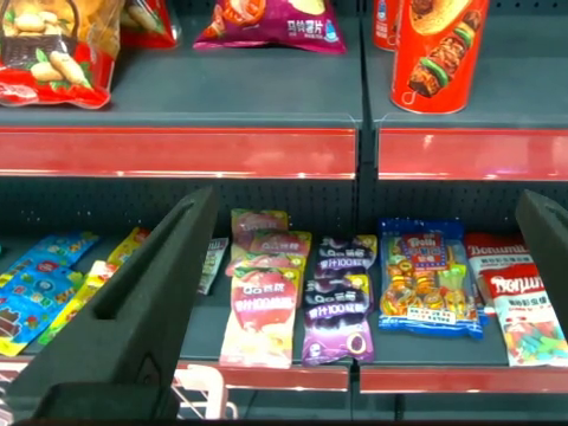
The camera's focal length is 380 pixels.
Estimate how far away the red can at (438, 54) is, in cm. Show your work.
Real size ≈ 6.0 cm
Edge pixels: (397, 49), (476, 59)
Apparent size = √((476 - 397)² + (59 - 49)²) = 80 px
Depth = focal length × real size / apparent size = 380 × 6.0 / 80 = 28.5 cm
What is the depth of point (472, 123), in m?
0.29
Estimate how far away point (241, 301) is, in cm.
62.8
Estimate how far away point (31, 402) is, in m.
0.06
